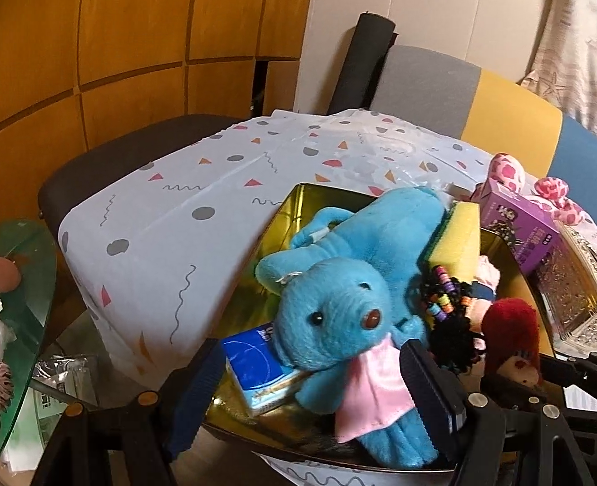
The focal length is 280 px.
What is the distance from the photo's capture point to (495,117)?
2.546 feet

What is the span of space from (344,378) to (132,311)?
20.9 cm

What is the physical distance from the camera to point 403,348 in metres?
0.101

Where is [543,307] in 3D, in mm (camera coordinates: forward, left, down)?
(258, -326, 78)

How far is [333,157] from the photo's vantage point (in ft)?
1.736

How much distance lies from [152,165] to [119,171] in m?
0.071

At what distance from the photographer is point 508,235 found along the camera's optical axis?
0.288 meters

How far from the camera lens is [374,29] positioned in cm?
93.2

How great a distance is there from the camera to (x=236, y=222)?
34.1cm

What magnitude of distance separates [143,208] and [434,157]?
0.638 m

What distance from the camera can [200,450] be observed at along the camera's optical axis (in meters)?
0.553

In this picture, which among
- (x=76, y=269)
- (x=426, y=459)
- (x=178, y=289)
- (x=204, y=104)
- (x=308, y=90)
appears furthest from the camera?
(x=308, y=90)

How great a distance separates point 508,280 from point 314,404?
0.272 m

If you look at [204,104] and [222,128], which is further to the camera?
[204,104]

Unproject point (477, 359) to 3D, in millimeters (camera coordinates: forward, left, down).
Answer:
(154, -126, 80)

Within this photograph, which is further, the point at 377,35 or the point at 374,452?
the point at 377,35

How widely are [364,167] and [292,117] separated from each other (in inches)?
13.56

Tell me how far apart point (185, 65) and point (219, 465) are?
1191 millimetres

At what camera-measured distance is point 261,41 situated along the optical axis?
97.3 centimetres

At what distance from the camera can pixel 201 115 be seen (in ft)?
2.438

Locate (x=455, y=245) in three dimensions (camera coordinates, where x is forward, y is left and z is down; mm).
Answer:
(205, -129, 0)

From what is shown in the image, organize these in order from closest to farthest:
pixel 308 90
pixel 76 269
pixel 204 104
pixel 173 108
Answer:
pixel 76 269
pixel 173 108
pixel 204 104
pixel 308 90

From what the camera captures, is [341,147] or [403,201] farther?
[341,147]
